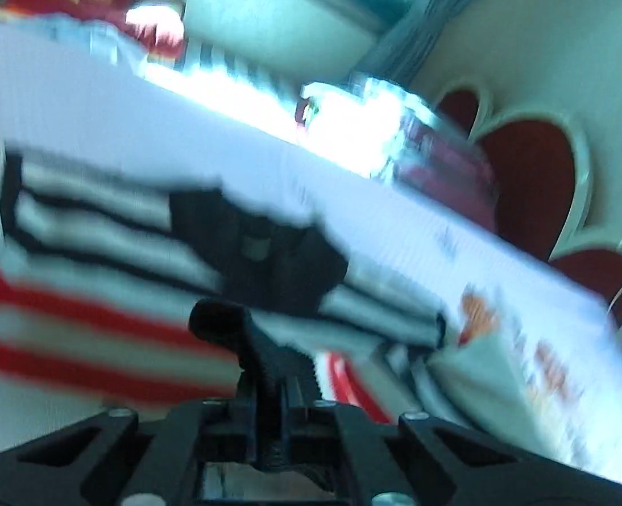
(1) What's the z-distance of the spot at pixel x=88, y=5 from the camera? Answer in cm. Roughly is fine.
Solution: Estimated at 106cm.
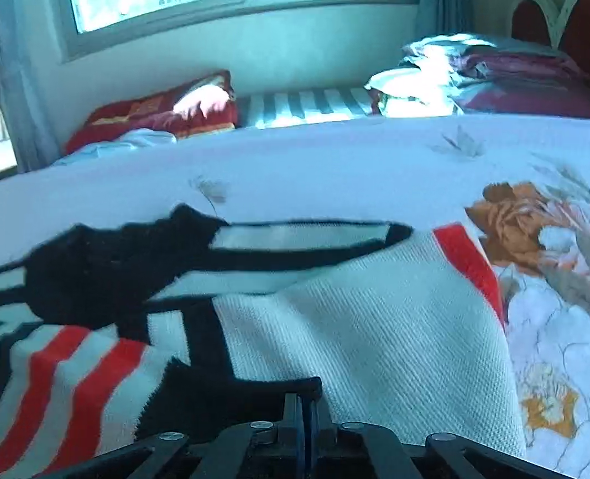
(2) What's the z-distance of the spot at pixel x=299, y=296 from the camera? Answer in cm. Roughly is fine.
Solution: Estimated at 21cm.
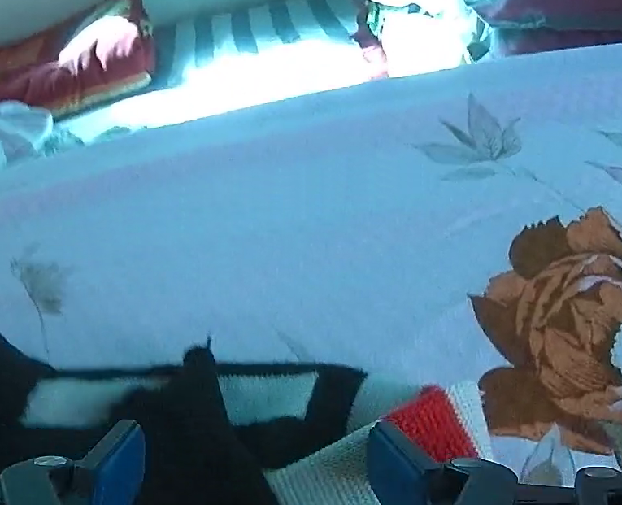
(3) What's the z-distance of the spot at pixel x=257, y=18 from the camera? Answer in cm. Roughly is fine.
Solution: Estimated at 151cm.
